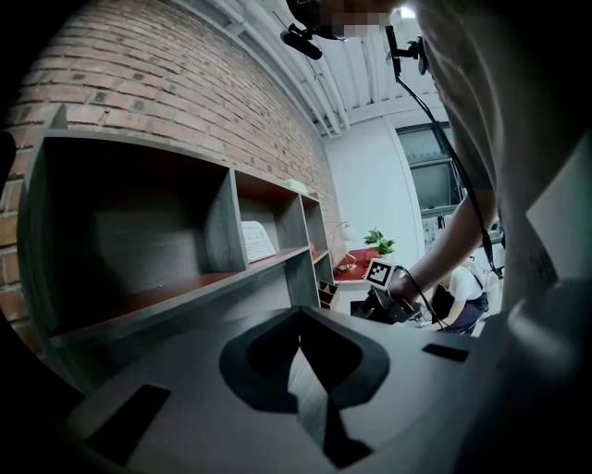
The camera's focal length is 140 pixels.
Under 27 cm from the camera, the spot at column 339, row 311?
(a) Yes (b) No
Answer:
b
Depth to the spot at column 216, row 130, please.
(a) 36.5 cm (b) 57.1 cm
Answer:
a
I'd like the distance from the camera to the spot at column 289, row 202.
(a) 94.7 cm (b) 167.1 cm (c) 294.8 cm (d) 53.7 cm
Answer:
d
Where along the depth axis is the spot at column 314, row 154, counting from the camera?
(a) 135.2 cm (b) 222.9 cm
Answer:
a
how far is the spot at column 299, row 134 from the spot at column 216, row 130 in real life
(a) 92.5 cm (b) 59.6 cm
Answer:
a
